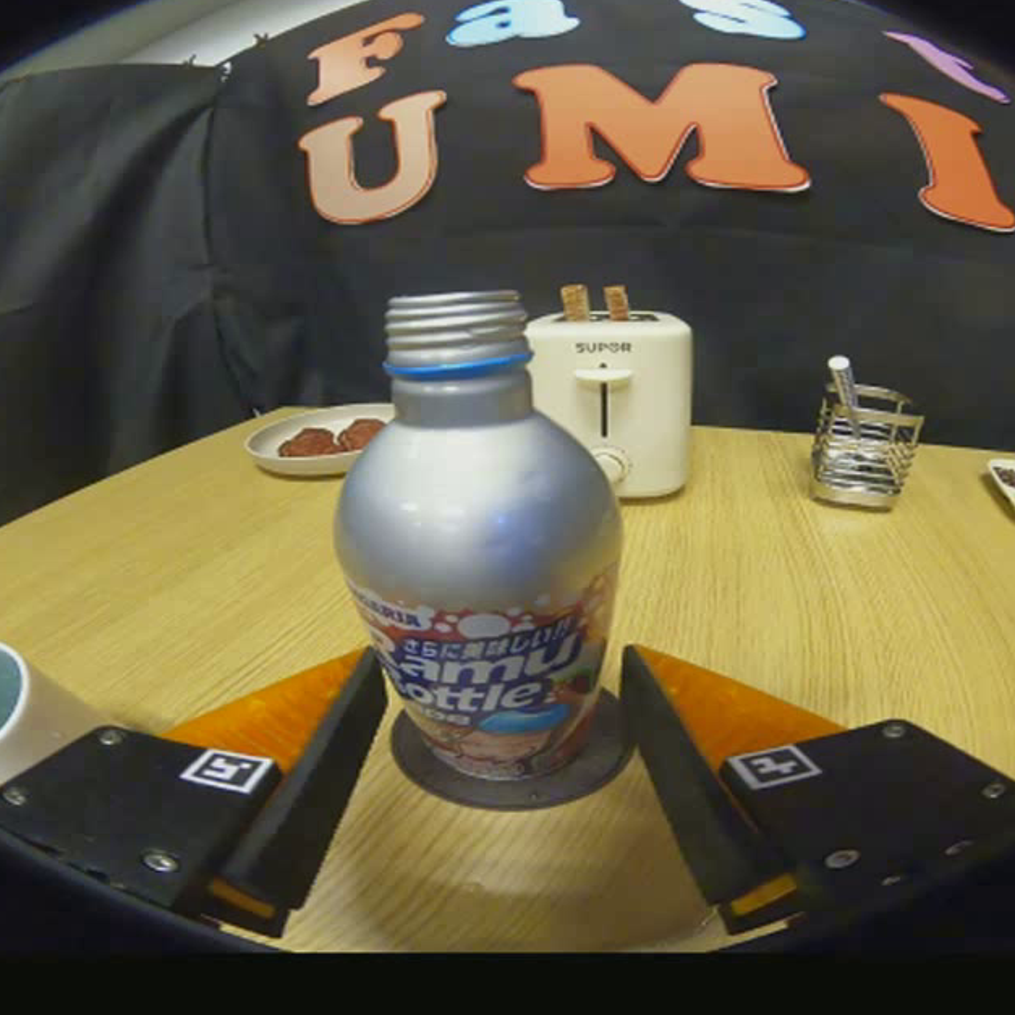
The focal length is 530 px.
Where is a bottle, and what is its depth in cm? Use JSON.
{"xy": [476, 509], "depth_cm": 10.1}
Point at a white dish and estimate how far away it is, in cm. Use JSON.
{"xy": [274, 460], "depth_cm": 49.3}
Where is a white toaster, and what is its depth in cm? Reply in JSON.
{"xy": [612, 366], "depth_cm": 36.7}
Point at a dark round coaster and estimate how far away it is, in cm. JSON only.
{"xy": [583, 776], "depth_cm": 15.2}
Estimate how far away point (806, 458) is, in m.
0.450
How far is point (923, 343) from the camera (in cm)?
50.2
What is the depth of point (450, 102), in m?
0.601
